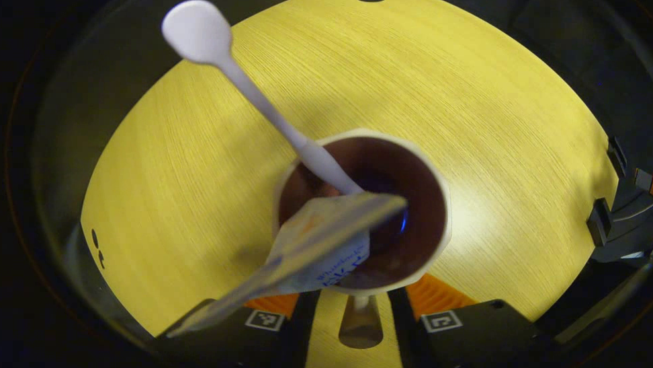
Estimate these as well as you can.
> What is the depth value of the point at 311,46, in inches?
8.8
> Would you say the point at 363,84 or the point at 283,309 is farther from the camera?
point at 363,84
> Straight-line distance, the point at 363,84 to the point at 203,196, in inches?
8.7
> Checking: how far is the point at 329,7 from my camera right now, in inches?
9.4
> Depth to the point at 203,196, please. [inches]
8.3
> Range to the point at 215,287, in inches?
7.6
